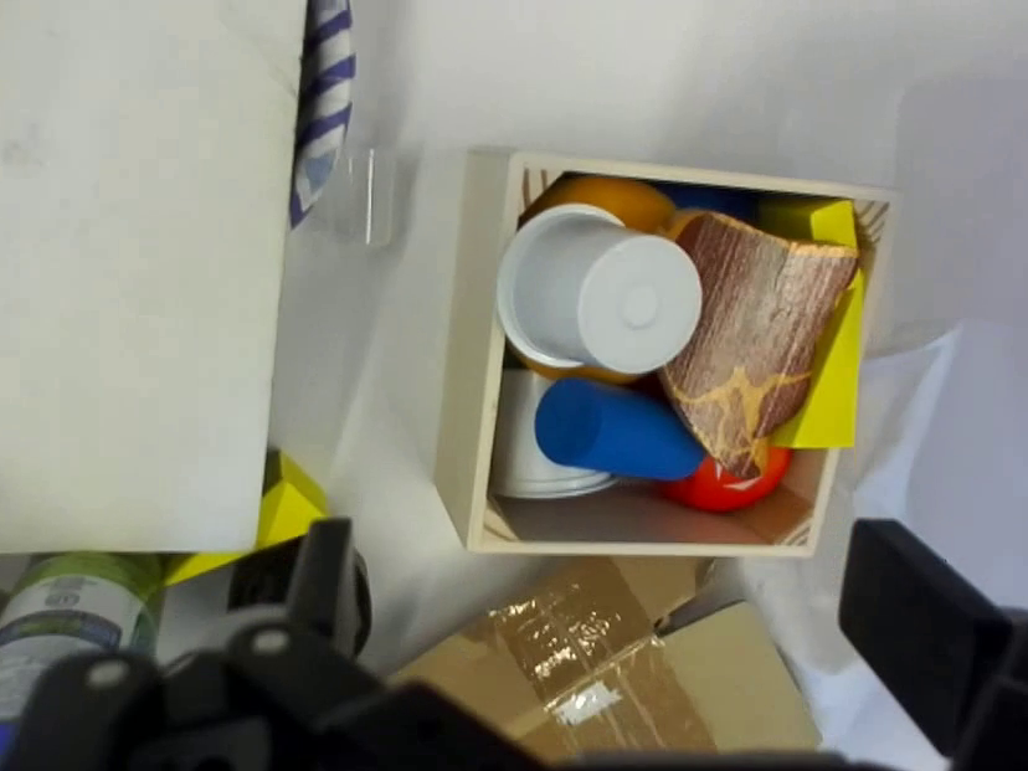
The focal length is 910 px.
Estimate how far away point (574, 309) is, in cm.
24.3
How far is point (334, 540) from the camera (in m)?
0.145
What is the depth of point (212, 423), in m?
0.290
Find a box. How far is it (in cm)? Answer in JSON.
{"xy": [558, 668], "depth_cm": 38.0}
